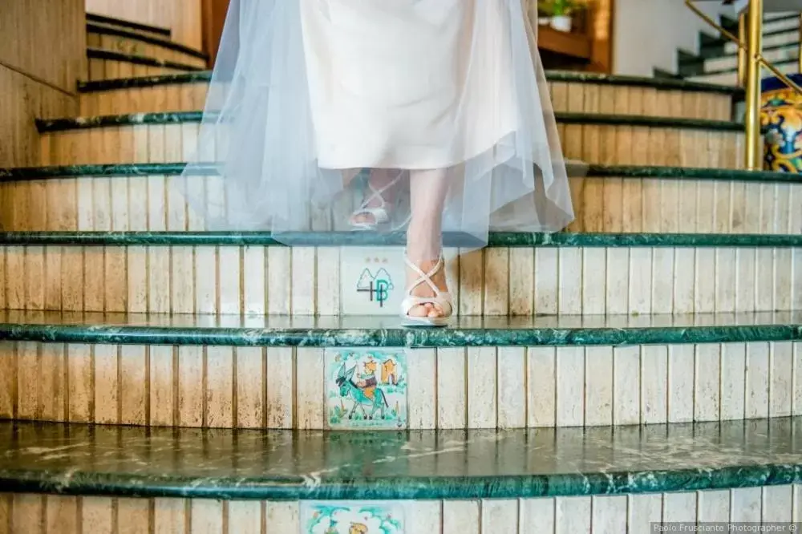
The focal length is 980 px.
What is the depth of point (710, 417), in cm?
182.6
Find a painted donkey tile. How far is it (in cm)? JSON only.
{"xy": [366, 388], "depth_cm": 175.6}
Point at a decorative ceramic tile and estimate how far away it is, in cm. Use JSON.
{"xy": [351, 518], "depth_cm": 157.9}
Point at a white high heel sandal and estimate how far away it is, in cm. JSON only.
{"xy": [420, 301], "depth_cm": 182.9}
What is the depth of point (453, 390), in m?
1.763
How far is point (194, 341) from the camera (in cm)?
173.9
